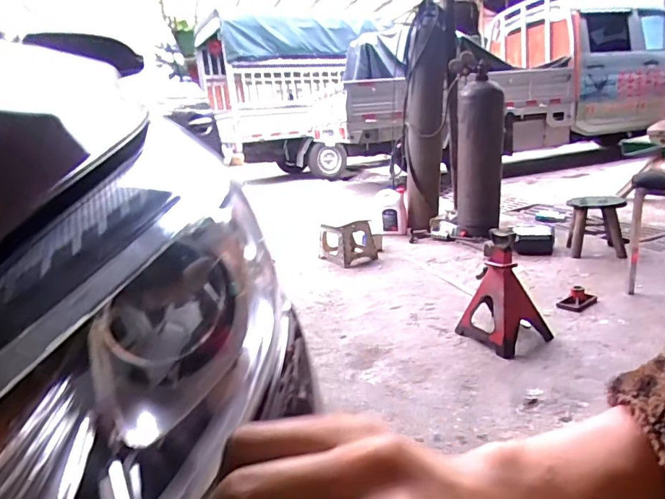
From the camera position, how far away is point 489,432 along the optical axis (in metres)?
1.148

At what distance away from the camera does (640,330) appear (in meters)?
1.522

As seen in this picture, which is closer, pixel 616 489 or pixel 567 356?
pixel 616 489

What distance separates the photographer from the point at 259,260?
35.0cm

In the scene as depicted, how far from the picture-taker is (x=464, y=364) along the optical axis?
58.38 inches

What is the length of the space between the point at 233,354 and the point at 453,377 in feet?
4.106

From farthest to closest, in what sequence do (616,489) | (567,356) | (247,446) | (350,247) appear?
(350,247) → (567,356) → (616,489) → (247,446)

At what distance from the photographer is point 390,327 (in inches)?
71.04

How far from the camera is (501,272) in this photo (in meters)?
1.477

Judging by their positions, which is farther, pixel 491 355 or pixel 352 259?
pixel 352 259

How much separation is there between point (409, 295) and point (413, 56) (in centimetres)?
128.9

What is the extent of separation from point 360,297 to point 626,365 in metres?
1.057

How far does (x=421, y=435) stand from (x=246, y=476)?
44.86 inches

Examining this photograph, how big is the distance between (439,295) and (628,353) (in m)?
0.791

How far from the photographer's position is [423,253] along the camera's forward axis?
2.635 metres

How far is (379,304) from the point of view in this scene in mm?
1990

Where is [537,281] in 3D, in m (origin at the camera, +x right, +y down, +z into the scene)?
(0.934, 0.147, 2.057)

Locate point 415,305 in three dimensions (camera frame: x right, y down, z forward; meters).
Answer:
(0.354, 0.239, 1.964)

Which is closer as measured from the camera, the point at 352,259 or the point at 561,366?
the point at 561,366

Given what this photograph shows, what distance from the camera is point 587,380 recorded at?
1281 millimetres

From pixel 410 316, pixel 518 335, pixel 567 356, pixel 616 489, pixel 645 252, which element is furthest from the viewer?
pixel 645 252

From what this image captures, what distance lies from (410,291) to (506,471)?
6.257 ft

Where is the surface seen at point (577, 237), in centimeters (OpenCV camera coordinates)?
(123.3, -6.0, 225.1)
